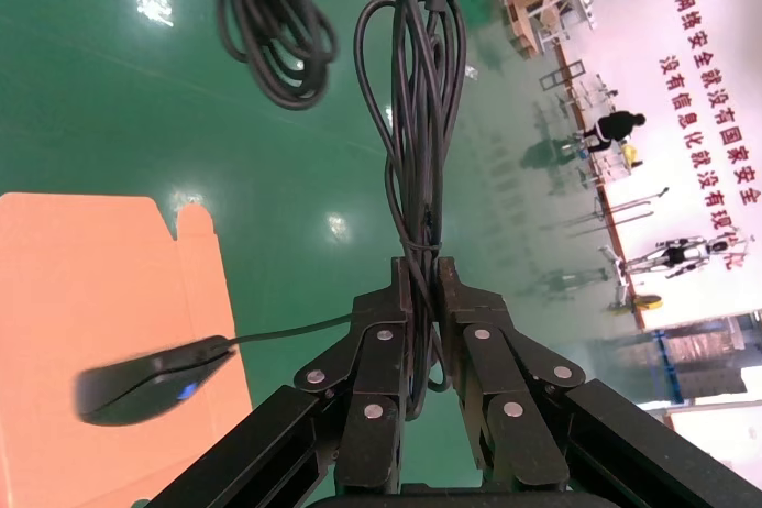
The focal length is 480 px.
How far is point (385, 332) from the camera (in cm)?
11.7
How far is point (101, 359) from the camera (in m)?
0.430
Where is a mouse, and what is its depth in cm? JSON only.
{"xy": [128, 390], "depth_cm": 44.2}
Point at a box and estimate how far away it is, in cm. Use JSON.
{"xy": [78, 290], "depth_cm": 42.7}
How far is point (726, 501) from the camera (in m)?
0.069
